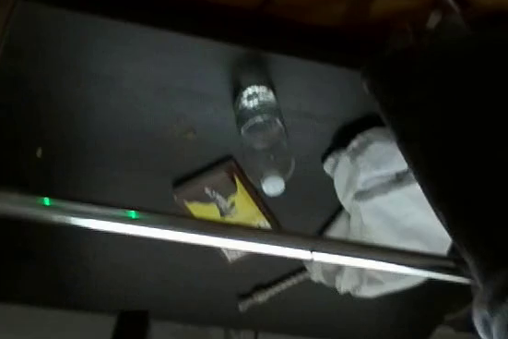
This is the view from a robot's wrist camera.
estimated width of the bottle (metres):
0.057
the white cloth at (388, 217)/the bottle farther from lens:
white cloth
